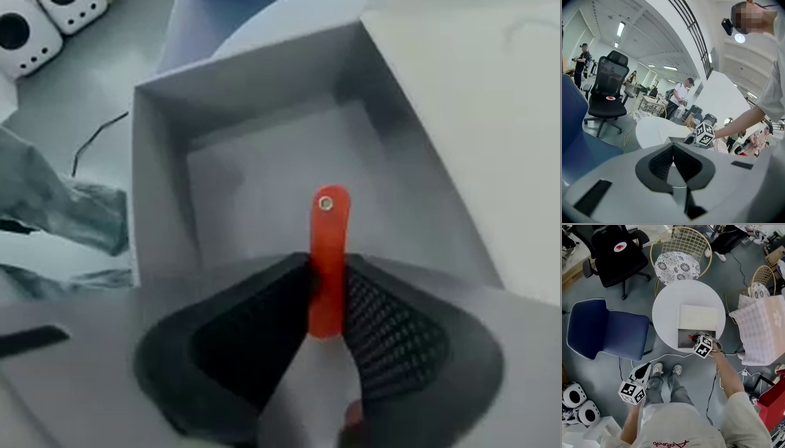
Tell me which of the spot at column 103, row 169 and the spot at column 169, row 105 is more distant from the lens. The spot at column 103, row 169.
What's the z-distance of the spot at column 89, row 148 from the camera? Approx. 1006 mm.
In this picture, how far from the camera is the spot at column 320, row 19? Approx. 182 mm.
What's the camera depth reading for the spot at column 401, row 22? Approx. 95 mm.
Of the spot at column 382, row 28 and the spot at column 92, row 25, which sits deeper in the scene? The spot at column 92, row 25.
